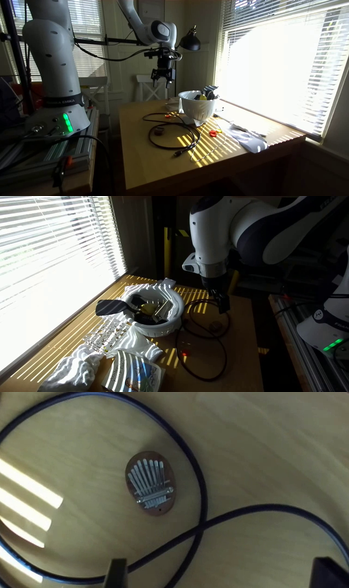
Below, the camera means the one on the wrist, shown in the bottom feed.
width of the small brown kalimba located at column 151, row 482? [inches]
2.0 in
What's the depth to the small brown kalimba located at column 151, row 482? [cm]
36.2 cm
